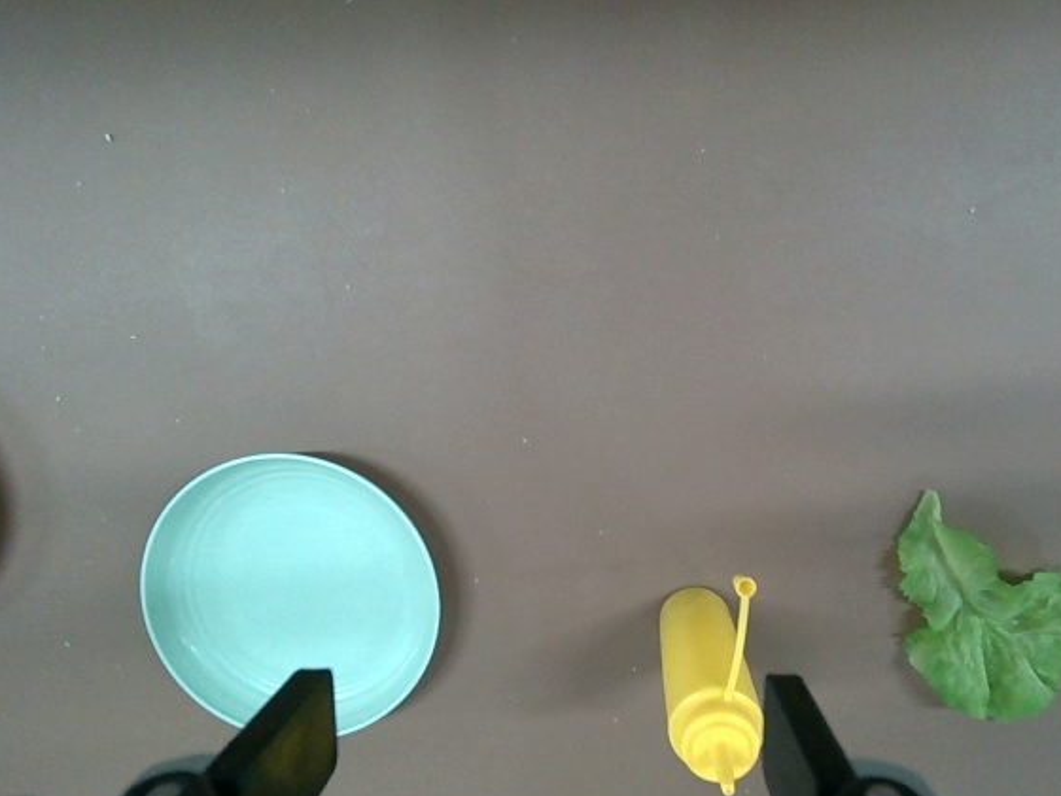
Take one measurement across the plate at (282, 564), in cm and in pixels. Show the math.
Physical size ≈ 19.7 cm
Edges: (142, 578), (440, 605)
Size in the image = sqrt((440 - 142)^2 + (605 - 578)^2) = 299 px
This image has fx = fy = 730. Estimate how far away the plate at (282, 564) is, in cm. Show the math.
Depth = focal length * physical size / size in the image = 730 * 19.7 / 299 = 48.1 cm
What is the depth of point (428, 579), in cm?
47.9
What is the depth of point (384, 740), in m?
0.518
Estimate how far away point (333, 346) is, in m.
0.474
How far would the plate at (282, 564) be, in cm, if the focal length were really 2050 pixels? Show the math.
Depth = focal length * physical size / size in the image = 2050 * 19.7 / 299 = 135.1 cm
